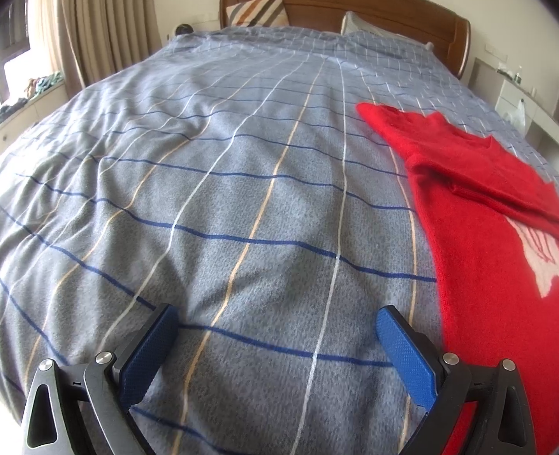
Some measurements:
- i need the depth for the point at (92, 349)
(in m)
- 0.075 metres
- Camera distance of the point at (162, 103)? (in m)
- 0.264 metres
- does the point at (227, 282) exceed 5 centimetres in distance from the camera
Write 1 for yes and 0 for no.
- 1
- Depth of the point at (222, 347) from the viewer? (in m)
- 0.087 metres
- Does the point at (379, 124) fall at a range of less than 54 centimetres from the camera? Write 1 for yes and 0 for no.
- 1
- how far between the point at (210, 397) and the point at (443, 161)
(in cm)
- 23.2 centimetres
